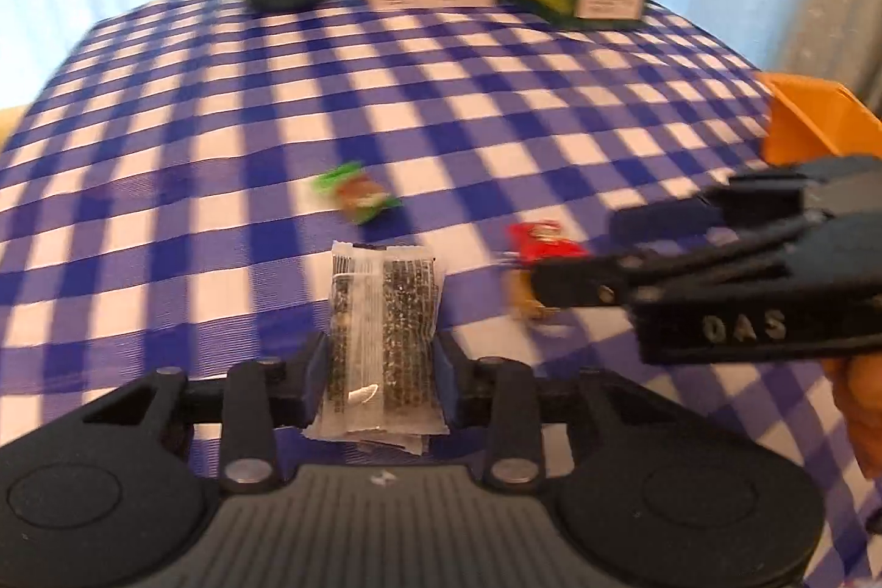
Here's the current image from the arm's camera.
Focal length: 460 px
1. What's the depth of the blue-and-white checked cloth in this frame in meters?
~0.269 m.
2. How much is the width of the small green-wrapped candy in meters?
~0.025 m.
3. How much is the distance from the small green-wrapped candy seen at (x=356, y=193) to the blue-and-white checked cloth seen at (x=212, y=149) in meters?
~0.106 m.
